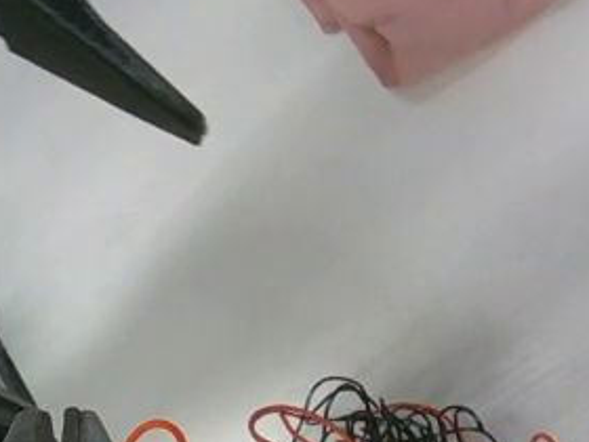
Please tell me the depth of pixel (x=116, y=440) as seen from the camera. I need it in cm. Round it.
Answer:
46 cm
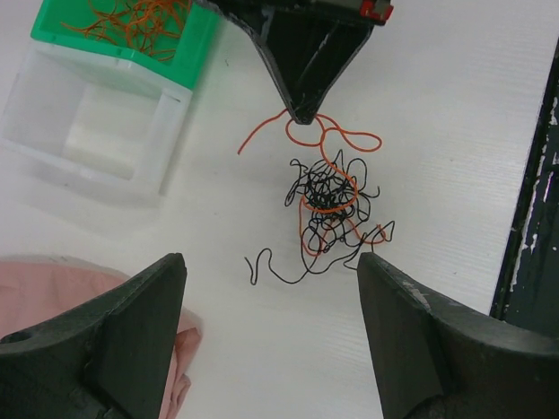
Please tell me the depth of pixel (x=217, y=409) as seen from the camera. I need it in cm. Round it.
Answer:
38 cm
